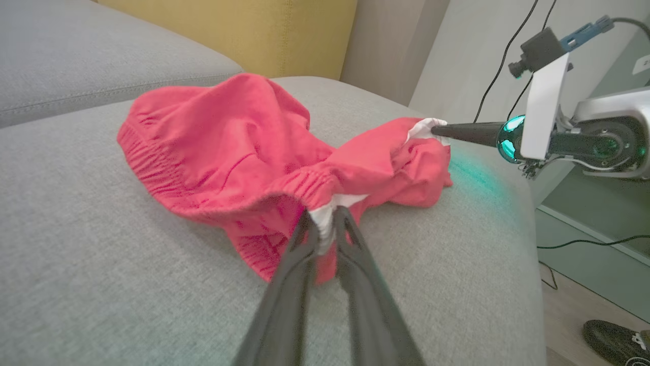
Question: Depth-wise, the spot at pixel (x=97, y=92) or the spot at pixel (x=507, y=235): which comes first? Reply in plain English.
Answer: It's the spot at pixel (x=507, y=235).

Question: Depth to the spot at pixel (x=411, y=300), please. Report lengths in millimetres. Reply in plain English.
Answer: Estimated at 162 mm.

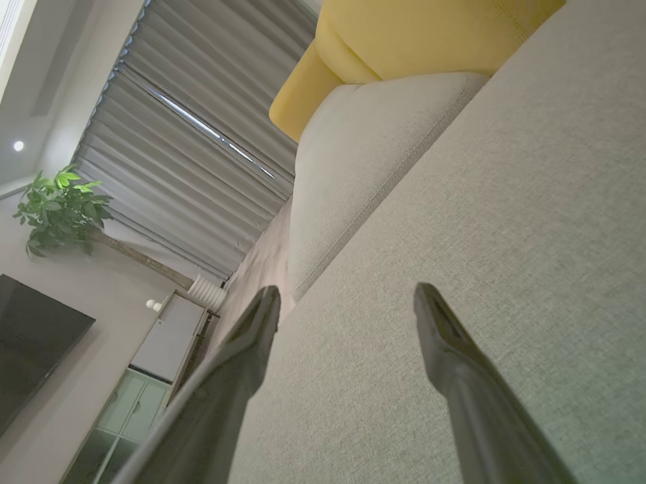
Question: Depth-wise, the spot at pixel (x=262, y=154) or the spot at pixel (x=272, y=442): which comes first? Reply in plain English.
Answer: It's the spot at pixel (x=272, y=442).

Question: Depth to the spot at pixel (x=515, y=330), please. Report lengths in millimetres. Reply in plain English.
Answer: Estimated at 165 mm.

